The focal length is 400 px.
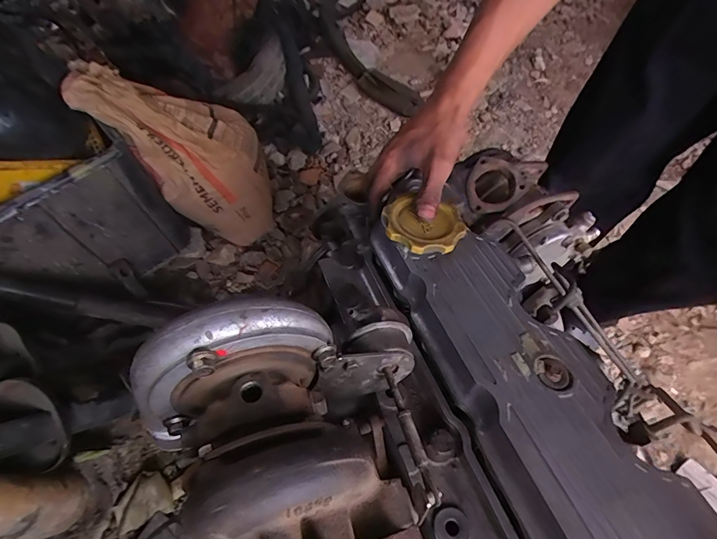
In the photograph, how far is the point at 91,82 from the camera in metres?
0.716

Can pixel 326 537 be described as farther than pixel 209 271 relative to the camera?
No

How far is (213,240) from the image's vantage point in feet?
3.645

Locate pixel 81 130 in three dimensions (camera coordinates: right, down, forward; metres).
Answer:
(-0.576, -0.288, 0.829)

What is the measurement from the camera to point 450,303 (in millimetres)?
330

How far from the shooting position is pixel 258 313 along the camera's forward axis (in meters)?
0.236

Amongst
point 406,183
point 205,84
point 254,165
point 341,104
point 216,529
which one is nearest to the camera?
point 216,529

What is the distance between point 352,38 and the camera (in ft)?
4.852

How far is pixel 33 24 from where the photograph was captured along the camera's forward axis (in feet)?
4.849

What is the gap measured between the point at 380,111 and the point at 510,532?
1.271 m

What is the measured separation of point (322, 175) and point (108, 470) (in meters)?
0.896

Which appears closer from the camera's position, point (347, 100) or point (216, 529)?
point (216, 529)

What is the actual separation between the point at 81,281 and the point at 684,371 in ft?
4.528

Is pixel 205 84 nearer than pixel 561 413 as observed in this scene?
No

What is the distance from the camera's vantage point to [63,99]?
722mm

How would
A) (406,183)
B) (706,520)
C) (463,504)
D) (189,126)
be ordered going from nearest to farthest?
(706,520) < (463,504) < (406,183) < (189,126)

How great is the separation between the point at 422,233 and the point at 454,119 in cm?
11.2

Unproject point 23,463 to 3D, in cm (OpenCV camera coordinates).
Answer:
(-51.8, 29.9, 61.6)

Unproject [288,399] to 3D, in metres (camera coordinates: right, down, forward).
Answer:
(-0.043, 0.078, 0.241)

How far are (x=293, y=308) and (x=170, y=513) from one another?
783mm

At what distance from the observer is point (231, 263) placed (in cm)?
109.3

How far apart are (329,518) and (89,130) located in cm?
94.6

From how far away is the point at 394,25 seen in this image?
60.39 inches
